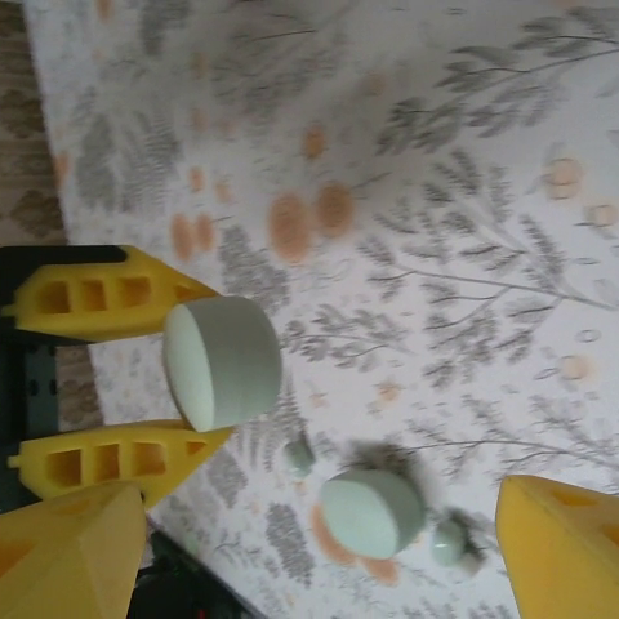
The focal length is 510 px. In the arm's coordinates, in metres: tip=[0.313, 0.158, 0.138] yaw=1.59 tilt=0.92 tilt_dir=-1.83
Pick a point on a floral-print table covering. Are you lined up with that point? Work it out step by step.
Floral-print table covering: at (463, 194)
Spot straight below the gripper: (609, 357)
Offset right in the image ≈ -0.060 m
Offset up in the image ≈ 0.056 m
Image right, in the arm's axes = (cos(yaw), sin(yaw)) = (cos(1.59), sin(1.59)) = (-0.019, 1.000)
Image up, in the arm's axes = (-sin(yaw), cos(yaw)) = (-1.000, -0.019)
Move = offset right · image right + offset up · image up = -0.060 · (-0.019, 1.000) + 0.056 · (-1.000, -0.019) = (-0.055, -0.061) m
Target = tip + move = (0.313, 0.158) + (-0.055, -0.061) = (0.258, 0.097) m
Distance to move = √((-0.055)² + (-0.061)²) = 0.082 m
Lined up (within 0.02 m)? 0.082 ≥ 0.02, so no
